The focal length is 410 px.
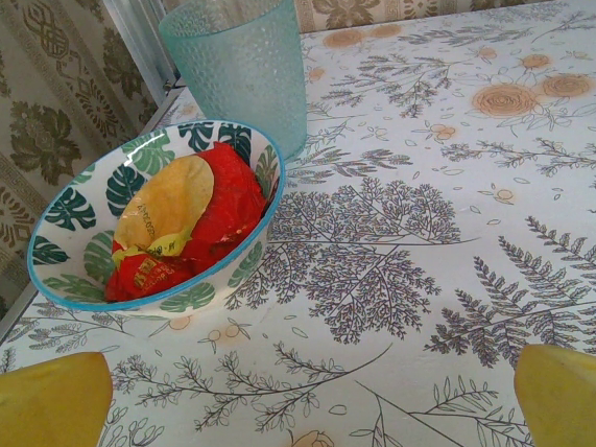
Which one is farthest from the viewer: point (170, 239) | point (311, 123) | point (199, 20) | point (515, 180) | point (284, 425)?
point (311, 123)

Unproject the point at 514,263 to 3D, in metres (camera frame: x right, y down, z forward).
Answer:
(0.101, 0.019, 0.187)

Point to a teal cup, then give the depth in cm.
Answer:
[239, 63], 21.3 cm

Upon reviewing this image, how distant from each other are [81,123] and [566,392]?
0.416 meters

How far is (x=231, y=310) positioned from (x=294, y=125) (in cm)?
12.3

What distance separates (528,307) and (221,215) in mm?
138

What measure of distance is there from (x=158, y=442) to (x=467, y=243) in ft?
0.545

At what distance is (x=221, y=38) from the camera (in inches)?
7.94

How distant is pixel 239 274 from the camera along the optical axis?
0.572 feet

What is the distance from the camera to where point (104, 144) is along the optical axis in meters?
0.410

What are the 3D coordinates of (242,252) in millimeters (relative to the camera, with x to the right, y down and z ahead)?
(-21, 11, 159)

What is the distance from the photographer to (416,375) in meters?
0.163

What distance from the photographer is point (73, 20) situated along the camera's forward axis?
14.65 inches

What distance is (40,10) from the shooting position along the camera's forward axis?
34.0cm

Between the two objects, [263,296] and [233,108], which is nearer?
[263,296]

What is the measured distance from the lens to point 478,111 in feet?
0.887

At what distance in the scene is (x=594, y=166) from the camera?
8.51 inches

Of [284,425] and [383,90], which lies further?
[383,90]
